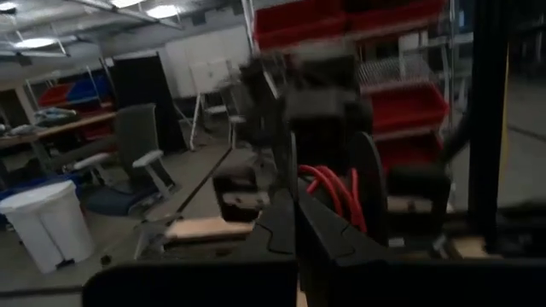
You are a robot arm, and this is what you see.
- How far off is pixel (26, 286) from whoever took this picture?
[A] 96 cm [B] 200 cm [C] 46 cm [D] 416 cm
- [B] 200 cm
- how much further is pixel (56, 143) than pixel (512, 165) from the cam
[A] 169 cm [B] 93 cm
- [B] 93 cm
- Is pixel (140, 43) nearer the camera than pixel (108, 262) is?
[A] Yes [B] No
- [B] No
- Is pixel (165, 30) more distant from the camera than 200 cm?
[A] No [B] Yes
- [B] Yes
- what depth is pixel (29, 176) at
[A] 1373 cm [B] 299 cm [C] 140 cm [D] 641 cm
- [B] 299 cm
